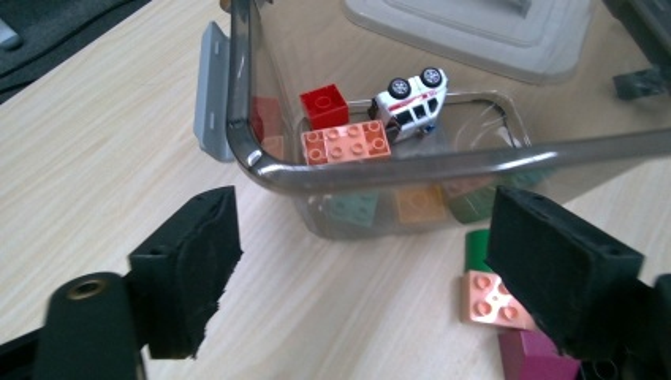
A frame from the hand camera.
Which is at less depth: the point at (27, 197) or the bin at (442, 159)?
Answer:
The bin at (442, 159) is closer to the camera.
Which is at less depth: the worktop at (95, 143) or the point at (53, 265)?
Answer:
The point at (53, 265) is closer to the camera.
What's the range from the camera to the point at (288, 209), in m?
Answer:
The point at (288, 209) sits about 0.269 m away.
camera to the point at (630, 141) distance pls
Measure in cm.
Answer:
Looks like 13.9 cm.
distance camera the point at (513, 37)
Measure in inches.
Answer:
Its depth is about 13.1 in.
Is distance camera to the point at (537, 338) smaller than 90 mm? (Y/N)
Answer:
N
